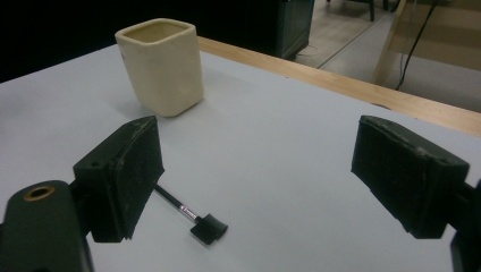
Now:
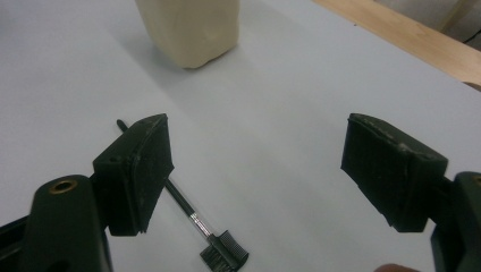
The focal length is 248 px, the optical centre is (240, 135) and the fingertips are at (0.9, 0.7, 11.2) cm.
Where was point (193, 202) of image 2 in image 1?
[181, 199]
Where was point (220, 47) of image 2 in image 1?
[191, 99]
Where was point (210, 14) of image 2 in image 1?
[181, 75]
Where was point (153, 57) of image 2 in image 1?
[141, 114]
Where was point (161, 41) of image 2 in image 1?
[148, 99]
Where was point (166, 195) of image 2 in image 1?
[157, 197]
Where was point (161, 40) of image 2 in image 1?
[148, 98]
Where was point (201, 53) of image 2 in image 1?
[177, 104]
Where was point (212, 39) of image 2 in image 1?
[184, 93]
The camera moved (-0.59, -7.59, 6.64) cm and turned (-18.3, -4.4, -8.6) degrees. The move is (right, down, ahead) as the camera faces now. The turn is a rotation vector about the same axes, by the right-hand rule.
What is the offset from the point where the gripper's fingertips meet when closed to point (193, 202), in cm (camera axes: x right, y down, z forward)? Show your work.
In image 1: (181, 199)
Lens distortion: small
Without the rotation = (181, 199) rotated by (18.3, 4.4, 8.6) degrees = (199, 111)
Parallax in y = 111 − 202 = -91 px
Pixels from centre = 111 − 135 = -24 px
Depth = (focal length × move down − pixels from centre × move ahead) ÷ parallax = (248 × (-7.59) − (-24) × 6.64) ÷ (-91) = (-1882.32 − (-159.36)) ÷ (-91) = -1722.96 ÷ (-91) = 18.9 cm
Right of the camera = (x − centre x) × depth ÷ focal length = (193 − 240) × 18.9 ÷ 248 = -3.6 cm
Down from the camera = (y − centre y) × depth ÷ focal length = (202 − 135) × 18.9 ÷ 248 = 5.1 cm
Offset = (right, down, depth) − fingertips = (-3.6, 5.1, 18.9) − (0.9, 0.7, 11.2) = (-4.5, 4.4, 7.7) cm
Would closing now pinch that exact spot? no
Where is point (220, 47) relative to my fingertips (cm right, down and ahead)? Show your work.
In image 1: (191, 99)
Lens distortion: small
Without the rotation = (191, 99) rotated by (18.3, 4.4, 8.6) degrees = (219, 6)
Parallax in y = 6 − 47 = -41 px
Pixels from centre = 6 − 135 = -129 px
Depth = (focal length × move down − pixels from centre × move ahead) ÷ parallax = (248 × (-7.59) − (-129) × 6.64) ÷ (-41) = (-1882.32 − (-856.56)) ÷ (-41) = -1025.76 ÷ (-41) = 25.0 cm
Right of the camera ≈ -2.0 cm
Down from the camera ≈ -9.0 cm
Offset = (right, down, depth) − fingertips = (-2.0, -9.0, 25.0) − (0.9, 0.7, 11.2) = (-2.9, -9.7, 13.8) cm
Would closing now pinch that exact spot? no
